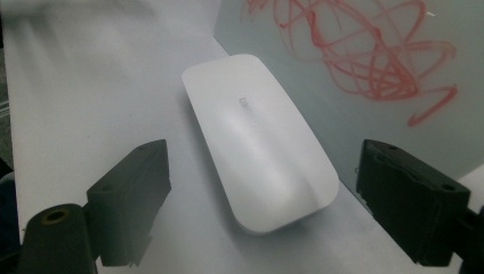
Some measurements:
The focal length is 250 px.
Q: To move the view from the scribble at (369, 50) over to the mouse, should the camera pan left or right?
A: left
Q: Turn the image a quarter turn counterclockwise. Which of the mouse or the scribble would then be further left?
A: the scribble
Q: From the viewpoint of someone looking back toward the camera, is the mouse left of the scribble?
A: no
